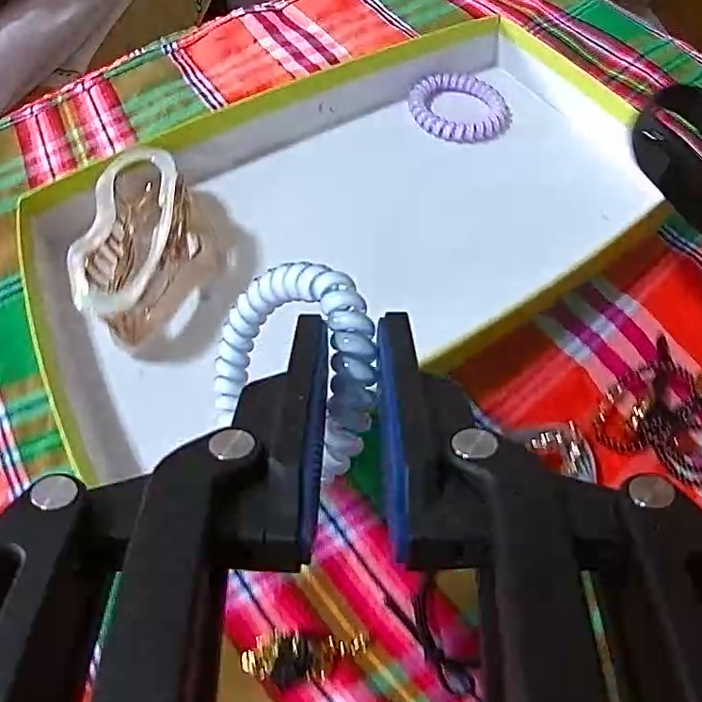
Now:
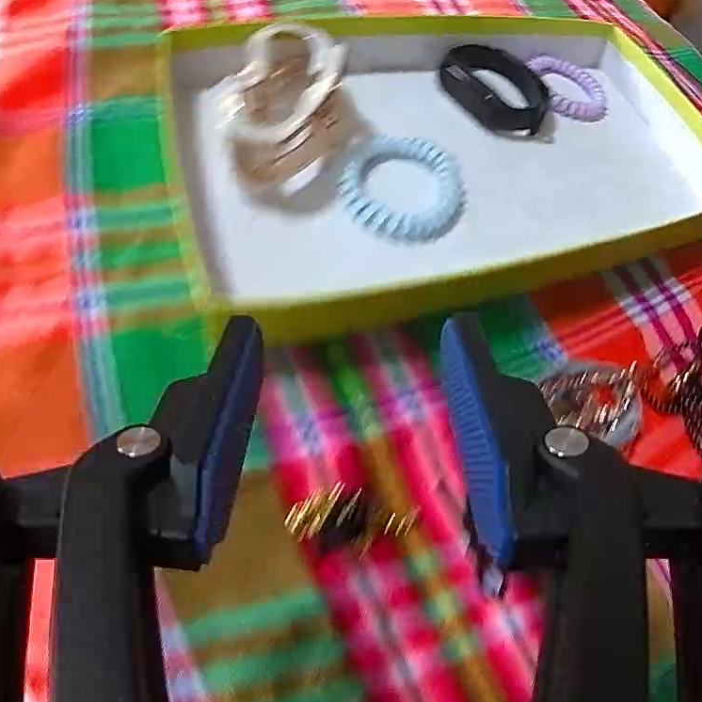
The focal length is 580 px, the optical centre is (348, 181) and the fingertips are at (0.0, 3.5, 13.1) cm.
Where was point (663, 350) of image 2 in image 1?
[616, 381]
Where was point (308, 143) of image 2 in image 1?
[174, 282]
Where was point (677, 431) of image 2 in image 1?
[646, 466]
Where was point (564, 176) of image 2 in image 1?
[471, 216]
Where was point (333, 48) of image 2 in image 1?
[170, 176]
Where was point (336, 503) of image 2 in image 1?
[282, 642]
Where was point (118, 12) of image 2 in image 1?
out of view
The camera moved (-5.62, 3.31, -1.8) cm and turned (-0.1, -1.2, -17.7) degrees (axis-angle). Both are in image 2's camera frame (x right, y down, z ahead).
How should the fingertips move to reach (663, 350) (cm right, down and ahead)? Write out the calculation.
In image 1: (616, 381)
Lens distortion: too large to triangulate
Depth ≈ 21.7 cm
Right of the camera ≈ 13.6 cm
Down from the camera ≈ 7.3 cm
From the fingertips = (right, down, depth) − fingertips = (13.6, 7.3, 21.7) − (0.0, 3.5, 13.1) = (13.6, 3.8, 8.6) cm
Between the fingers? no
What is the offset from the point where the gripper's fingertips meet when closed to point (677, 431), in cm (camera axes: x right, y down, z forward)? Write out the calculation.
In image 1: (646, 466)
Lens distortion: too large to triangulate
Depth ≈ 19.2 cm
Right of the camera ≈ 13.3 cm
Down from the camera ≈ 10.2 cm
From the fingertips = (right, down, depth) − fingertips = (13.3, 10.2, 19.2) − (0.0, 3.5, 13.1) = (13.3, 6.7, 6.1) cm
Between the fingers? no
